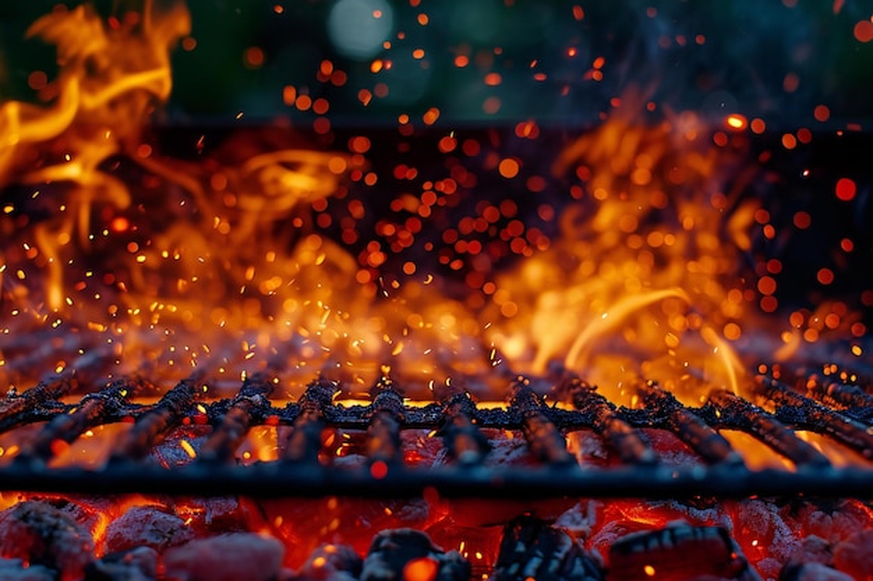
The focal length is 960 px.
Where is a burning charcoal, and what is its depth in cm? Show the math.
Pixel: (147, 530)
Opposite edges: (106, 532), (193, 531)
Span in pixels = √((193 - 106)² + (532 - 531)²) = 87 px
True span ≈ 4.7 cm
Depth = focal length · true span / span in pixels = 960 · 4.7 / 87 = 51.9 cm
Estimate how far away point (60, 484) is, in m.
0.452
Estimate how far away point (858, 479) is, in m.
0.461
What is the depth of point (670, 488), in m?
0.453
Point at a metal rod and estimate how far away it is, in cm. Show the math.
Pixel: (80, 420)
Opposite edges: (16, 460), (142, 379)
Span in pixels = √((142 - 16)² + (460 - 379)²) = 150 px
True span ≈ 8.4 cm
Depth = focal length · true span / span in pixels = 960 · 8.4 / 150 = 53.8 cm
